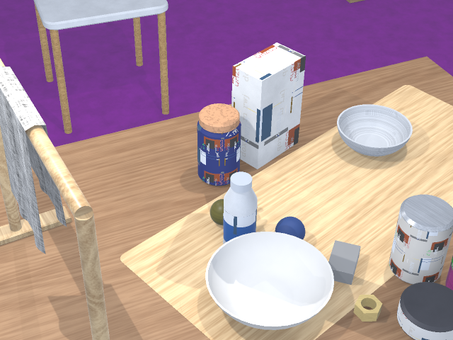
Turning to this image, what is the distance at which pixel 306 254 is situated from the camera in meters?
1.058

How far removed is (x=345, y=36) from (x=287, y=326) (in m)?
2.657

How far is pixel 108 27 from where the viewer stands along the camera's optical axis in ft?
11.400

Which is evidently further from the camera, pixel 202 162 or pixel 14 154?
pixel 202 162

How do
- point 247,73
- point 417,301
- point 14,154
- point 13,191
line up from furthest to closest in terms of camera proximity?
point 247,73, point 417,301, point 13,191, point 14,154

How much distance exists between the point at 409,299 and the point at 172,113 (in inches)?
80.23

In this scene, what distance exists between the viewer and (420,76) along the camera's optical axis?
4.894 ft

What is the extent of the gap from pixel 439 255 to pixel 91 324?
0.510 m

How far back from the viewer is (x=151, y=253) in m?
1.100

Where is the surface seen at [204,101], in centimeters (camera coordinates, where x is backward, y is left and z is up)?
(-301.0, 8.6, 27.1)

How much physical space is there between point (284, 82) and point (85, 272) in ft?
1.962

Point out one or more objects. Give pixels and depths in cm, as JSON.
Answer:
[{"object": "bowl", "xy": [374, 129], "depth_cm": 133.6}, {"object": "bottle", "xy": [239, 207], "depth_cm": 104.7}]

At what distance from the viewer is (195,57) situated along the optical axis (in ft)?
10.741

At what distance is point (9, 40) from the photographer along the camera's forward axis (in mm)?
3366

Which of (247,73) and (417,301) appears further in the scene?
(247,73)

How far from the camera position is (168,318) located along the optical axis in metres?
1.008

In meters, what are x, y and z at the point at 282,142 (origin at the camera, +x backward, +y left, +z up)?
(-1.276, -0.095, 0.046)

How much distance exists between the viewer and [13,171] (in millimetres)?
870
